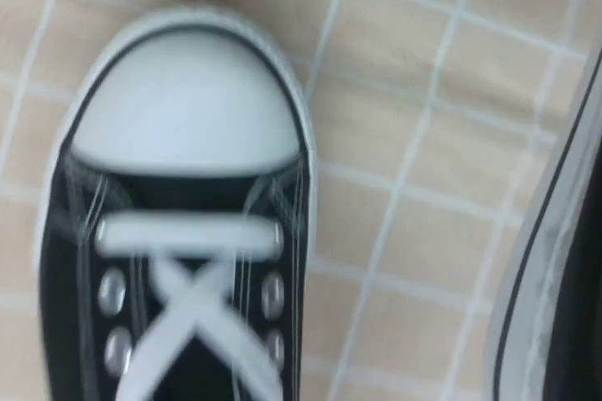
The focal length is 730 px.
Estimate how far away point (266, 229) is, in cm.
23.8
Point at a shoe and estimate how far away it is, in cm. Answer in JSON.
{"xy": [175, 231], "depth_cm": 22.8}
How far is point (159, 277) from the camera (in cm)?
22.6
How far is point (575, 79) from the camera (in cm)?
32.1
